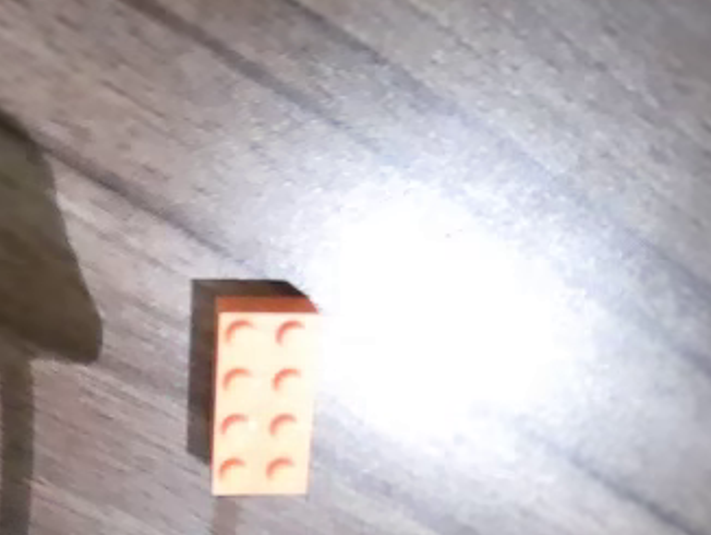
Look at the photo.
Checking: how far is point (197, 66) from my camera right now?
around 12.4cm
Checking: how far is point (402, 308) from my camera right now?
around 13.9cm
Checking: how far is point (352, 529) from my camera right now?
around 14.6cm
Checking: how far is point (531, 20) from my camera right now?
around 13.7cm
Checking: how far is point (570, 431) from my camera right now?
around 15.4cm
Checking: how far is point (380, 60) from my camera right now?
around 13.1cm
